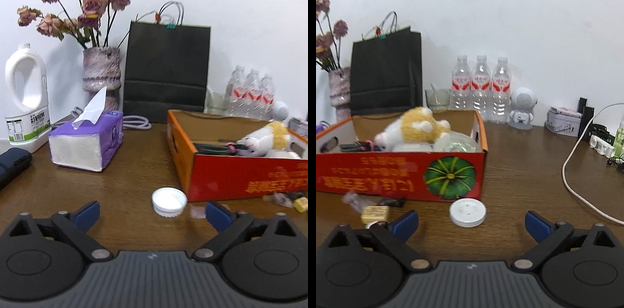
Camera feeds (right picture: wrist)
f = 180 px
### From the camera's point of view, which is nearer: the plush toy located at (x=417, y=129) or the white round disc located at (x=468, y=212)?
the white round disc

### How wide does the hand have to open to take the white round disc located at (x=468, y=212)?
4.2 centimeters

